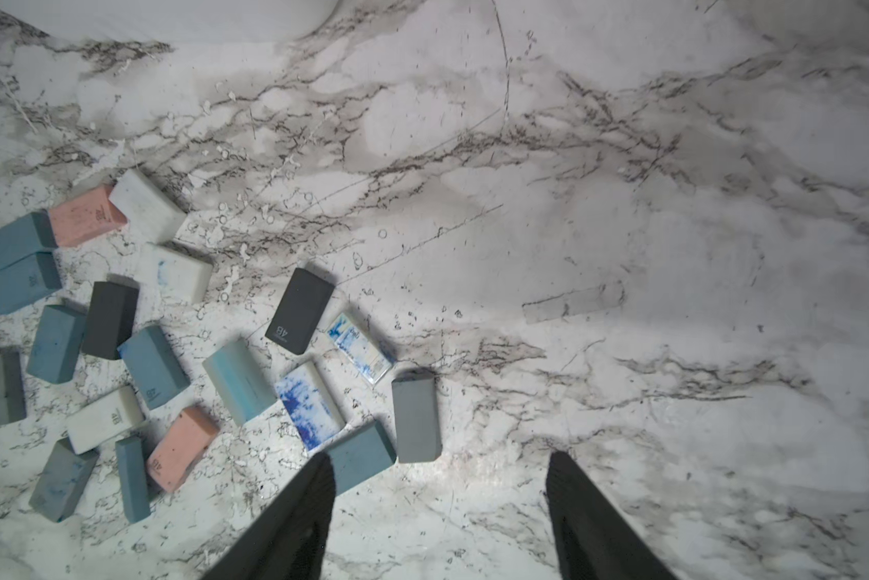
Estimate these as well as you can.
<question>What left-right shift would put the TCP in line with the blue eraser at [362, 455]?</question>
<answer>Close to 4.9 centimeters to the left.</answer>
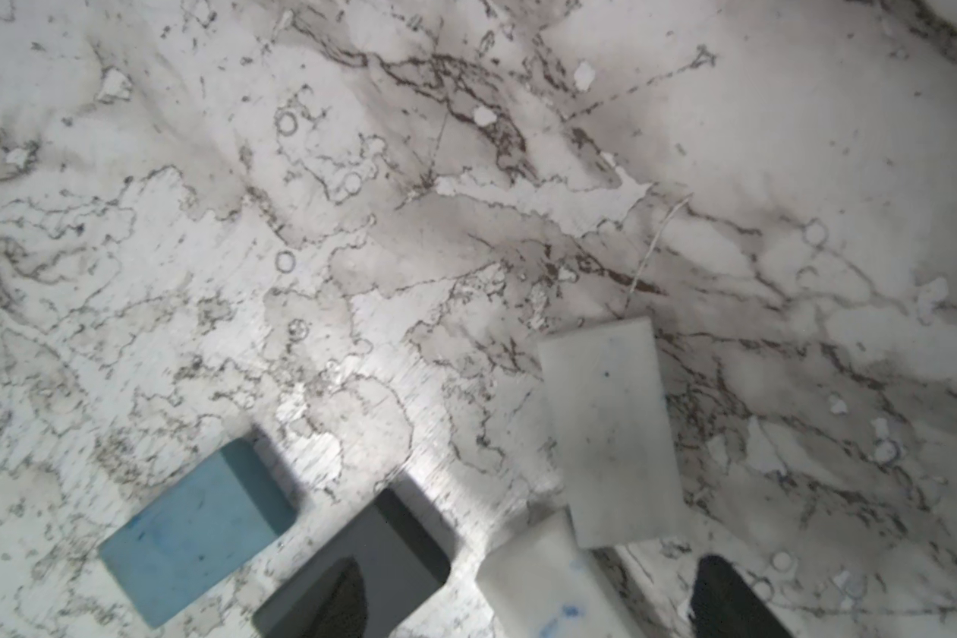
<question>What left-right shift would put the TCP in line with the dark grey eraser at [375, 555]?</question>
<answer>Close to 3.9 centimeters to the left.</answer>
